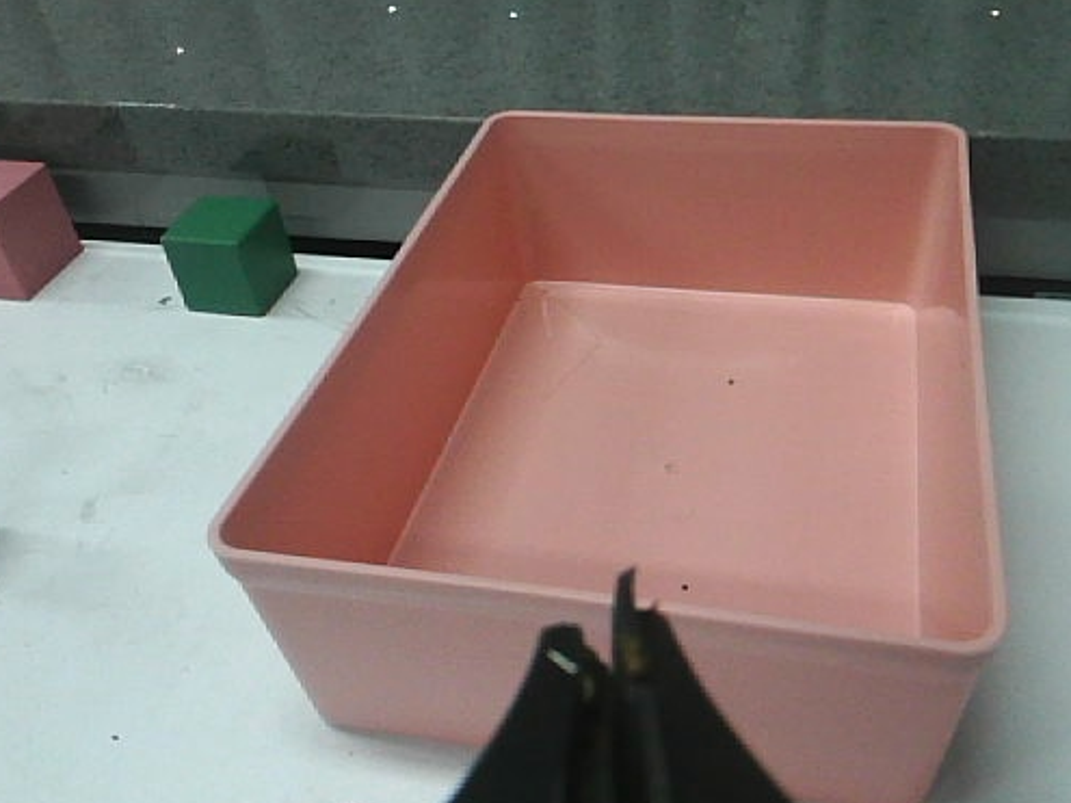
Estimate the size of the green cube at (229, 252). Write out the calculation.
True size ≈ 6.6 cm
Opposite edges: (229, 198), (229, 312)
Apparent size = 312 - 198 = 114 px
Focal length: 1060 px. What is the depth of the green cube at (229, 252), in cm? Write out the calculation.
Distance = focal length × true size / apparent size = 1060 × 6.6 / 114 = 61.4 cm
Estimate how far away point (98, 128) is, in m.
0.638
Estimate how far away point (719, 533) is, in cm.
45.6
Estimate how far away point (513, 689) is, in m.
0.348
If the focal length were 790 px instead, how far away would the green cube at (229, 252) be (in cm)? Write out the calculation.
Distance = focal length × true size / apparent size = 790 × 6.6 / 114 = 45.7 cm
